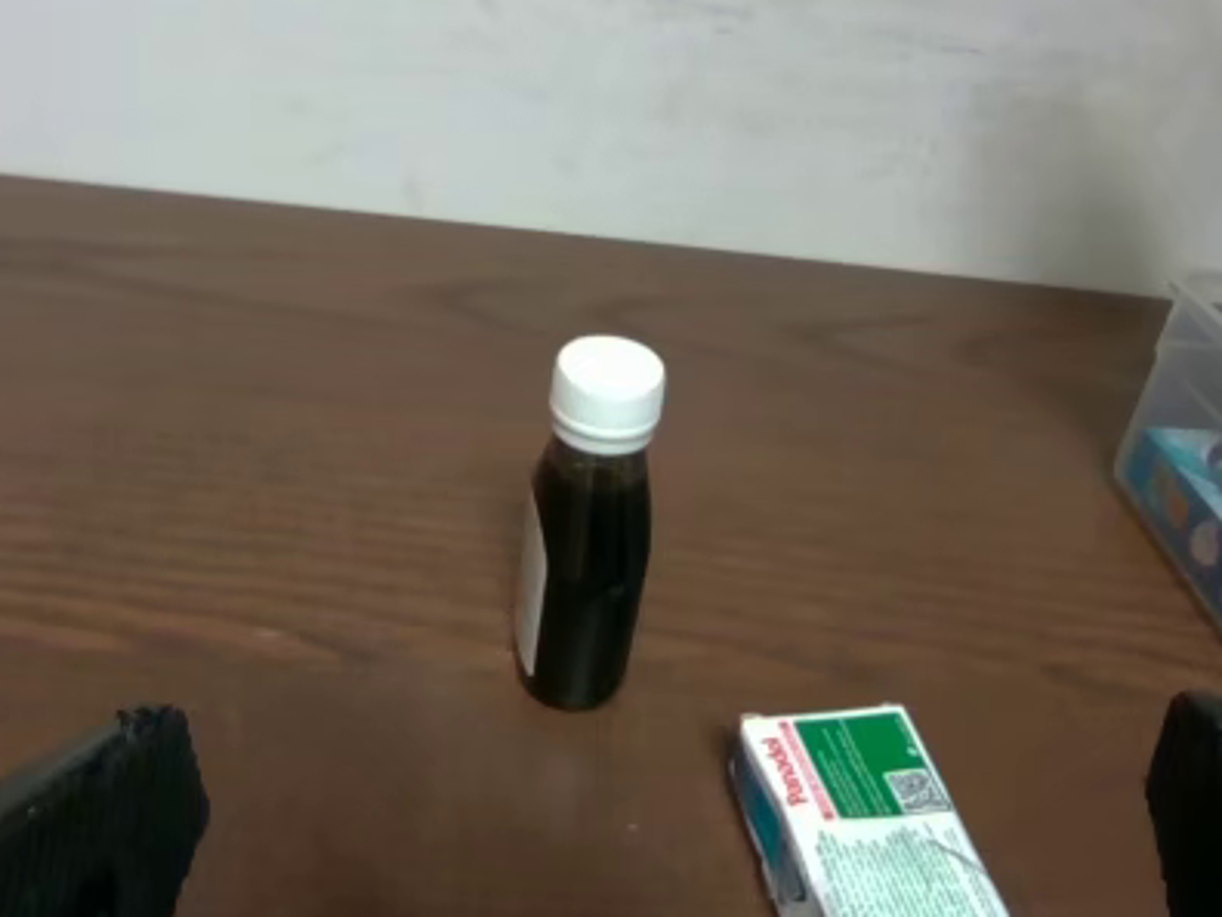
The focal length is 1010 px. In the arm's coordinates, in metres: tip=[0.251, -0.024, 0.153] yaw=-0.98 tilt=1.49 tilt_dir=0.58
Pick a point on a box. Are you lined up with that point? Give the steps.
Box: at (874, 872)
Spot straight below the gripper: below the image
Gap right in the image ≈ 0.079 m
Gap up in the image ≈ 0.084 m
Image right, in the arm's axes = (cos(yaw), sin(yaw)) = (cos(-0.98), sin(-0.98)) = (0.557, -0.830)
Image up, in the arm's axes = (-sin(yaw), cos(yaw)) = (0.830, 0.557)
Move = gap right * image right + gap up * image up = 0.079 * (0.557, -0.830) + 0.084 * (0.830, 0.557) = (0.114, -0.019) m
Target = tip + move = (0.251, -0.024) + (0.114, -0.019) = (0.365, -0.043) m
Length of the move = sqrt(0.114^2 + (-0.019)^2) = 0.116 m
Lined up (within 0.02 m)? 0.116 >= 0.02, so no
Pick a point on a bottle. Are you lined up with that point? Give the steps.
Bottle: at (587, 535)
Spot straight below the gripper: below the image
Gap right in the image ≈ 0.000 m
Gap up in the image ≈ 0.153 m
Image right, in the arm's axes = (cos(yaw), sin(yaw)) = (cos(-0.98), sin(-0.98)) = (0.557, -0.830)
Image up, in the arm's axes = (-sin(yaw), cos(yaw)) = (0.830, 0.557)
Move = gap right * image right + gap up * image up = 0.000 * (0.557, -0.830) + 0.153 * (0.830, 0.557) = (0.127, 0.085) m
Target = tip + move = (0.251, -0.024) + (0.127, 0.085) = (0.378, 0.061) m
Length of the move = sqrt(0.127^2 + 0.085^2) = 0.153 m
Lined up (within 0.02 m)? 0.153 >= 0.02, so no
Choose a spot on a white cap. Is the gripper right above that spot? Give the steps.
White cap: at (606, 390)
Spot straight below the gripper: below the image
Gap right in the image ≈ -0.002 m
Gap up in the image ≈ 0.159 m
Image right, in the arm's axes = (cos(yaw), sin(yaw)) = (cos(-0.98), sin(-0.98)) = (0.557, -0.830)
Image up, in the arm's axes = (-sin(yaw), cos(yaw)) = (0.830, 0.557)
Move = gap right * image right + gap up * image up = -0.002 * (0.557, -0.830) + 0.159 * (0.830, 0.557) = (0.131, 0.090) m
Target = tip + move = (0.251, -0.024) + (0.131, 0.090) = (0.382, 0.066) m
Length of the move = sqrt(0.131^2 + 0.090^2) = 0.159 m
Lined up (within 0.02 m)? 0.159 >= 0.02, so no
